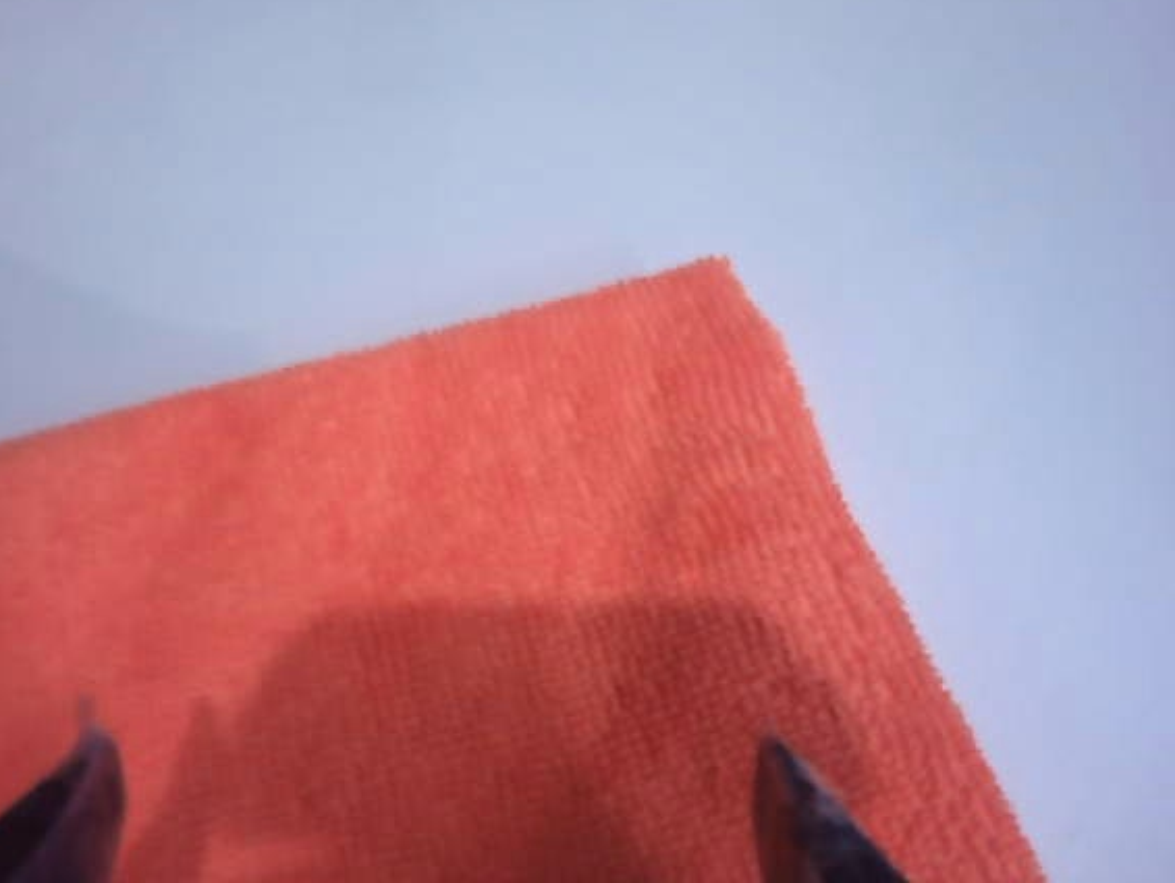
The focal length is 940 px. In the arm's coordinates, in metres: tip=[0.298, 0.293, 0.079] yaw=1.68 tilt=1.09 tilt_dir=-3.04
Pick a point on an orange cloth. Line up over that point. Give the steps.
Orange cloth: pixel (449, 616)
Going straight down, the gripper lands at: (451, 796)
Error right in the picture ~ -0.001 m
Error up in the picture ~ 0.023 m
Picture right, in the arm's axes = (cos(yaw), sin(yaw)) = (cos(1.68), sin(1.68)) = (-0.109, 0.994)
Picture up, in the arm's axes = (-sin(yaw), cos(yaw)) = (-0.994, -0.109)
Move = error right * picture right + error up * picture up = -0.001 * (-0.109, 0.994) + 0.023 * (-0.994, -0.109) = (-0.023, -0.004) m
Target = tip + move = (0.298, 0.293) + (-0.023, -0.004) = (0.275, 0.289) m
Distance to move = sqrt((-0.023)**2 + (-0.004)**2) = 0.023 m
Already lined up (within 0.02 m)? 0.023 >= 0.02, so no
